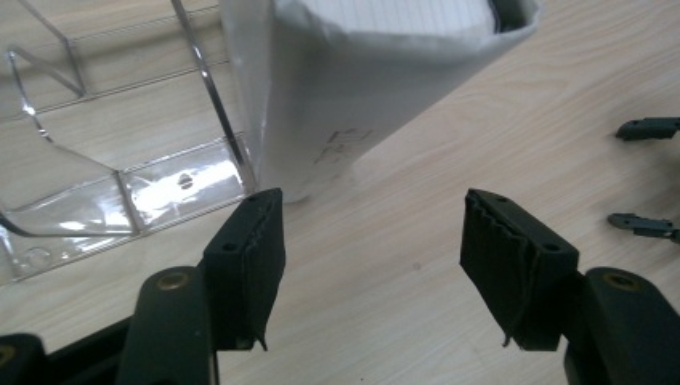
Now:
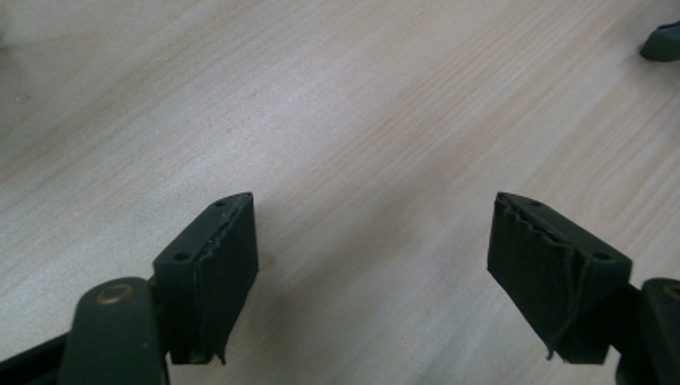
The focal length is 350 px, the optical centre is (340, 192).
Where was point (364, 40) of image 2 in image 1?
[477, 183]
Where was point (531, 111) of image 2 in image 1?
hidden
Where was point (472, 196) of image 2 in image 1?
hidden
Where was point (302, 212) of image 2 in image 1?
[434, 250]
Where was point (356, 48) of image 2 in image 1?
[473, 185]
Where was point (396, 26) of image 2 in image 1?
[492, 179]
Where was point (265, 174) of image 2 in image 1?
[424, 231]
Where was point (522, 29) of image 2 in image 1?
[550, 191]
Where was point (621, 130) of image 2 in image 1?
[585, 252]
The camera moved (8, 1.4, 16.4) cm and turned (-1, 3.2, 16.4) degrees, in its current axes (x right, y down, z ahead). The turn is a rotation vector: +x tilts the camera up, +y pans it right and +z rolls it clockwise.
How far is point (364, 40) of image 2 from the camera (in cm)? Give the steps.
Match in image 1: (477, 183)
Lens distortion: small
Corrected for the turn = (477, 183) rotated by (1, -3.2, -16.4) degrees = (447, 142)
Disparity in y = 142 - 40 = 102 px
Pixels from centre = 142 - 192 = -50 px
Depth = (focal length * move down - pixels from centre * move ahead) / disparity = (350 * 1.4 - (-50) * 16.4) / 102 = (490 - (-820)) / 102 = 1310 / 102 = 12.8 cm
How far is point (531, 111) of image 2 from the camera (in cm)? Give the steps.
Match in image 1: hidden, so can't triangulate
Depth: about 14.1 cm
